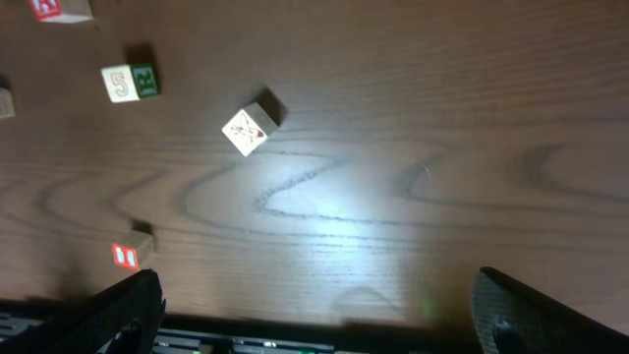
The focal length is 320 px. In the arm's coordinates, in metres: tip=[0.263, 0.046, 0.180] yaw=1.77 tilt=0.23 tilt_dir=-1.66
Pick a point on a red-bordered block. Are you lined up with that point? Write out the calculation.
Red-bordered block: at (125, 259)
Spot straight below the gripper: (364, 137)
Error right in the picture ≈ -0.256 m
Error up in the picture ≈ -0.148 m
Picture right, in the arm's axes = (cos(yaw), sin(yaw)) = (cos(1.77), sin(1.77)) = (-0.198, 0.980)
Picture up, in the arm's axes = (-sin(yaw), cos(yaw)) = (-0.980, -0.198)
Move = error right × picture right + error up × picture up = -0.256 × (-0.198, 0.980) + (-0.148) × (-0.980, -0.198) = (0.196, -0.222) m
New position = tip + move = (0.263, 0.046) + (0.196, -0.222) = (0.459, -0.176) m
Length of the move = √(0.196² + (-0.222)²) = 0.296 m
Lined up (within 0.02 m)? 0.296 ≥ 0.02, so no
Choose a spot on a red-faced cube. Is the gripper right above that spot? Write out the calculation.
Red-faced cube: at (64, 15)
Spot straight below the gripper: (364, 137)
Error right in the picture ≈ -0.255 m
Error up in the picture ≈ 0.098 m
Picture right, in the arm's axes = (cos(yaw), sin(yaw)) = (cos(1.77), sin(1.77)) = (-0.198, 0.980)
Picture up, in the arm's axes = (-sin(yaw), cos(yaw)) = (-0.980, -0.198)
Move = error right × picture right + error up × picture up = -0.255 × (-0.198, 0.980) + 0.098 × (-0.980, -0.198) = (-0.046, -0.269) m
New position = tip + move = (0.263, 0.046) + (-0.046, -0.269) = (0.217, -0.223) m
Length of the move = √((-0.046)² + (-0.269)²) = 0.273 m
Lined up (within 0.02 m)? 0.273 ≥ 0.02, so no
